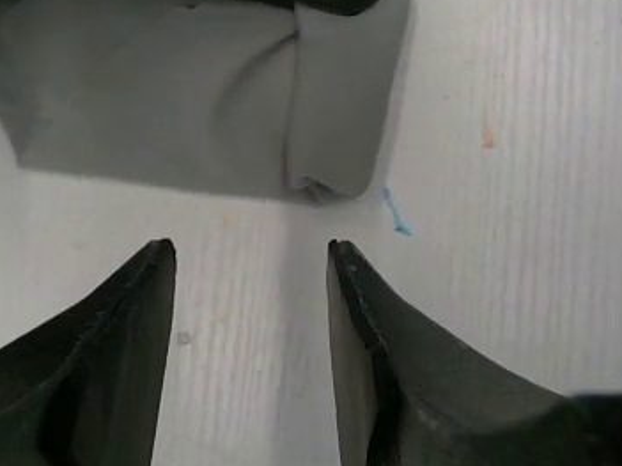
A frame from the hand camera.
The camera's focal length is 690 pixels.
What's the sideways correction so the jaws line up with the grey fabric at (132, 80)?
left by 44 mm
What advance is still needed to bring the fingertips level with the grey fabric?
84 mm
